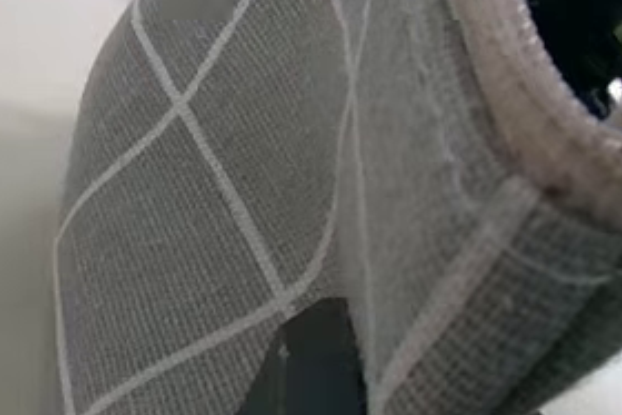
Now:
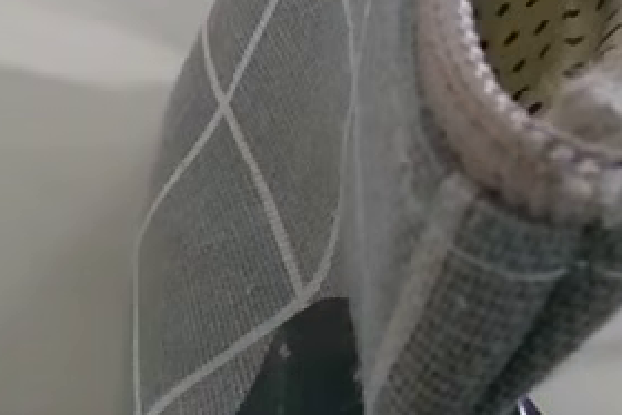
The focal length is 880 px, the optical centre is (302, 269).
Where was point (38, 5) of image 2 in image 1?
out of view
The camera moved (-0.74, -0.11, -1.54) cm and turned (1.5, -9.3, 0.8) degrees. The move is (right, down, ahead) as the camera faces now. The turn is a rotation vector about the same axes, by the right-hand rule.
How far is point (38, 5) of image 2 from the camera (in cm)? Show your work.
Match in image 1: out of view, so can't triangulate
Depth by eye ≈ 26.9 cm
